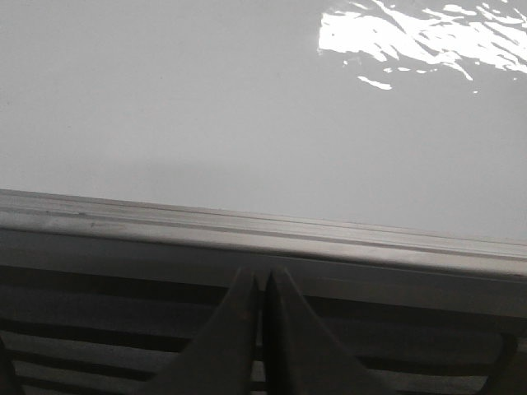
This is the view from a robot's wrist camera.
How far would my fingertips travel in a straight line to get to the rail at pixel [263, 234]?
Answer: 0.086 m
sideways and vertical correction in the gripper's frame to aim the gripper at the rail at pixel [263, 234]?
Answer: right: 0.001 m, then down: 0.024 m
